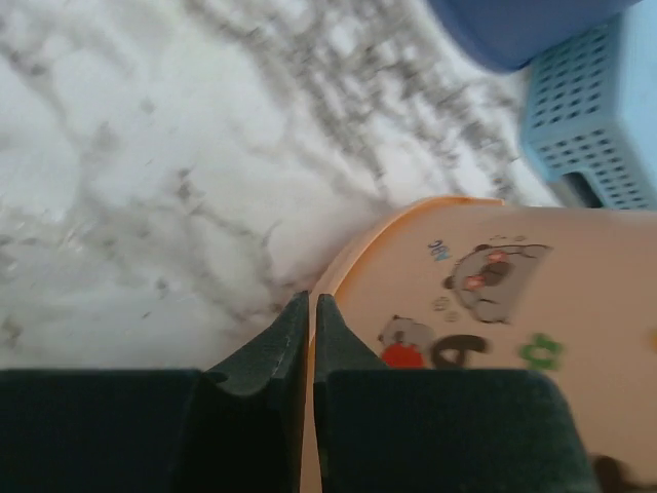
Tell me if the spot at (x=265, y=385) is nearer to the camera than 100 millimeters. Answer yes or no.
yes

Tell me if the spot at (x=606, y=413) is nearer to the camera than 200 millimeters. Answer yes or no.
yes

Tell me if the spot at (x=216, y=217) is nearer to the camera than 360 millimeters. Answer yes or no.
yes

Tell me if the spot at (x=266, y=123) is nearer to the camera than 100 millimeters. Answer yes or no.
no

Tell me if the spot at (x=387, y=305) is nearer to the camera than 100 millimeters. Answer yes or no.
no

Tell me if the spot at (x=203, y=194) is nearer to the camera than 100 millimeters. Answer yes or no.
no

